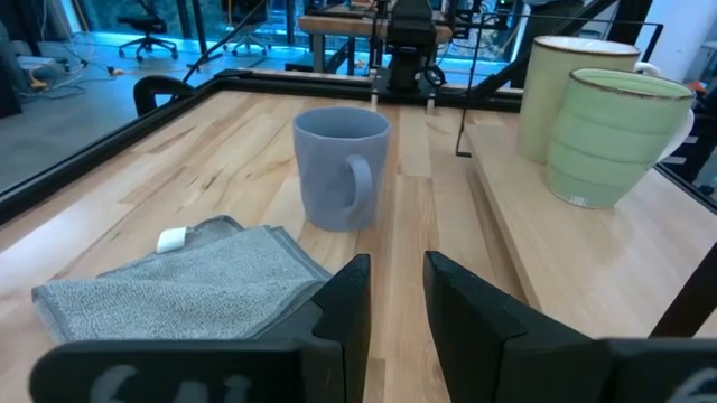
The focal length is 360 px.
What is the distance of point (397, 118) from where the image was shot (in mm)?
637

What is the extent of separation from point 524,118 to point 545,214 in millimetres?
139

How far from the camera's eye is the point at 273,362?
0.036m

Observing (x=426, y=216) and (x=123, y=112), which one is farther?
(x=123, y=112)

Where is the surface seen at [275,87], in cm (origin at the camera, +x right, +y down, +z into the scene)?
(-17.6, -23.7, 73.0)

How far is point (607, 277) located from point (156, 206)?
406 mm

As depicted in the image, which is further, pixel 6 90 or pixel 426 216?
pixel 6 90

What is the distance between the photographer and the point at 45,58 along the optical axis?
332.8 centimetres

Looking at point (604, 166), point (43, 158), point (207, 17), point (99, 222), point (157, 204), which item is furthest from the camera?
point (207, 17)

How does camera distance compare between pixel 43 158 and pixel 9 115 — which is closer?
pixel 43 158

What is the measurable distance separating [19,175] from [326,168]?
102.08 inches

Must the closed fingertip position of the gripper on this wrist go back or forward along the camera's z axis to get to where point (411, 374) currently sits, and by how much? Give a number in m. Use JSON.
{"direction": "forward", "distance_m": 0.121}

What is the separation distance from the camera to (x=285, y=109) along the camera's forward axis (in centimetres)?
64.8

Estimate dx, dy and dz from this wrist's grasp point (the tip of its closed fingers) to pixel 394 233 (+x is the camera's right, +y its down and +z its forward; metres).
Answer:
(0.022, 0.008, 0.246)

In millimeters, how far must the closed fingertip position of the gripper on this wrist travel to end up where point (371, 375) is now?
148

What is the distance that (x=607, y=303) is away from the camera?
22.8 centimetres

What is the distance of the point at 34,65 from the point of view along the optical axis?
314.5cm

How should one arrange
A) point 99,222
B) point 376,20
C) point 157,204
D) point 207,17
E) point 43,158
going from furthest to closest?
1. point 207,17
2. point 43,158
3. point 376,20
4. point 157,204
5. point 99,222

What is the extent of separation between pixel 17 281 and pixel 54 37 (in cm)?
512.9

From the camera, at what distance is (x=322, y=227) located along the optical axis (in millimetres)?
354

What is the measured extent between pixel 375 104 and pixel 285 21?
4669mm

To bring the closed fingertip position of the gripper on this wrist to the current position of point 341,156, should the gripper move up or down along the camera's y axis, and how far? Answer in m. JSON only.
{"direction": "up", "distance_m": 0.059}

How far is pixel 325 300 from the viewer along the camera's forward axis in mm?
74

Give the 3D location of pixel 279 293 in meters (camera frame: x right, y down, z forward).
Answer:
(-0.056, 0.060, 0.246)

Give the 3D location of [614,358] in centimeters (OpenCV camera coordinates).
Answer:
(2.5, 1.5, 3.5)

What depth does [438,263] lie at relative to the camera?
0.316 ft

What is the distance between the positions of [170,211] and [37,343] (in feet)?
0.520
